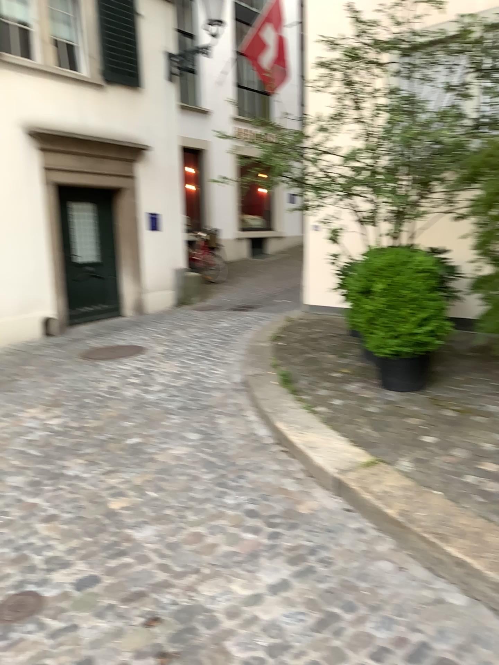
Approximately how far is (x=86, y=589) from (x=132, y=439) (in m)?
1.55

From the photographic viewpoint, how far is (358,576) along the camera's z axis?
2.32m

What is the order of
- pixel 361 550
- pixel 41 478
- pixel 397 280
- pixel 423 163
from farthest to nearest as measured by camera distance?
1. pixel 397 280
2. pixel 423 163
3. pixel 41 478
4. pixel 361 550

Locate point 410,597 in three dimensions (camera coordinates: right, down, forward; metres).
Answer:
(0.63, 1.06, 2.20)

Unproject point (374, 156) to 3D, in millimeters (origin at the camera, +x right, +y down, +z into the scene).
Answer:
(818, -1155, 3670)

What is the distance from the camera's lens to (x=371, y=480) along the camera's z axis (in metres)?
2.90

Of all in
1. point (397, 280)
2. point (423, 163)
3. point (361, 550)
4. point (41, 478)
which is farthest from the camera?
point (397, 280)

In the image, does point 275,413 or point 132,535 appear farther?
point 275,413

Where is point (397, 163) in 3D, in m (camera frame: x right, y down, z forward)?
(0.97, -1.10, 3.66)

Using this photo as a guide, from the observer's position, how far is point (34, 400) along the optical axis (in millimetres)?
4641

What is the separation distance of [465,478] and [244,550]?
47.2 inches

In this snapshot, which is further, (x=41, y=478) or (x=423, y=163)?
(x=423, y=163)

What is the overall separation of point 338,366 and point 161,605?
9.94 feet

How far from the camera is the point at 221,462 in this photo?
3.40 m

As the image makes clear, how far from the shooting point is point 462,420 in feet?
11.7

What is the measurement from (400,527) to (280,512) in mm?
596

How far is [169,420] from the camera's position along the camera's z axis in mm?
4094

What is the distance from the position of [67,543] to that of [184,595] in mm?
686

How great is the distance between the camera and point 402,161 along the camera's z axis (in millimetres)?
3643

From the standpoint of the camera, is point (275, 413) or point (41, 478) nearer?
point (41, 478)

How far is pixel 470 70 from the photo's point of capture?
162 inches

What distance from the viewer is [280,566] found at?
238 cm

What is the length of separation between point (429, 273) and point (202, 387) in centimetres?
212
